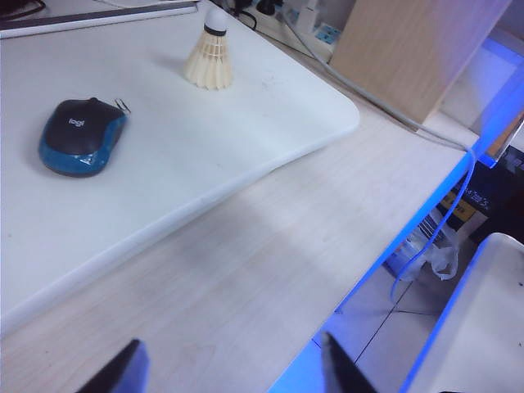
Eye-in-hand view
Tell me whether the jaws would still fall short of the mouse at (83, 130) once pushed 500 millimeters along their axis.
No
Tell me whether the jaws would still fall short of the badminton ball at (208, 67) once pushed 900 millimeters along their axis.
No
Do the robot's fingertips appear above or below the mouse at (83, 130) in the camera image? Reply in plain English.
The robot's fingertips appear below the mouse at (83, 130) in the camera image.
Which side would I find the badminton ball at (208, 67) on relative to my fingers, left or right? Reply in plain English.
To grasp the badminton ball at (208, 67), the jaws have to slide left.
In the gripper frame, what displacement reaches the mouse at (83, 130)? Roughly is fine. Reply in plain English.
Using the gripper's own axes, the move from the fingertips to the mouse at (83, 130) is 146 millimeters left, 22 millimeters down and 230 millimeters forward.
